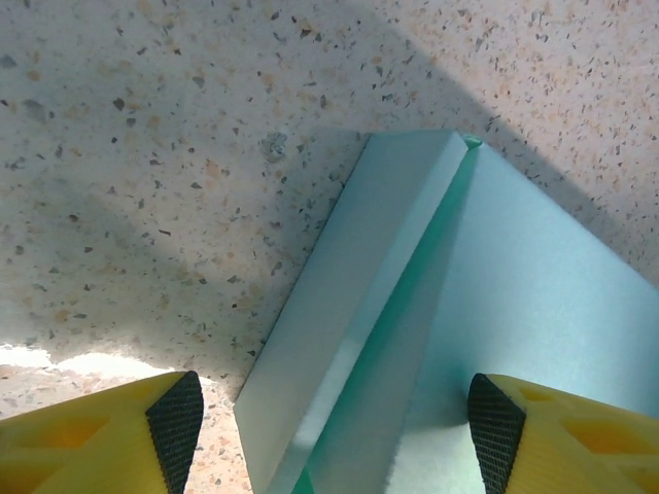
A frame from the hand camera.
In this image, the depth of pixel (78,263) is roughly 4 in.
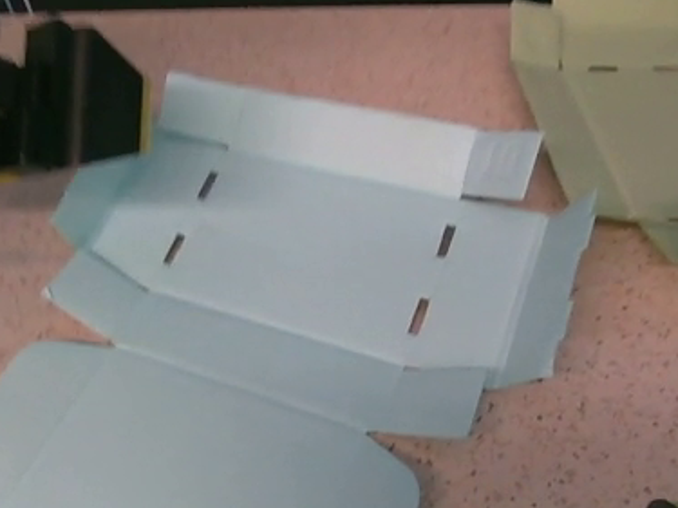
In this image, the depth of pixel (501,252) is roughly 15 in.
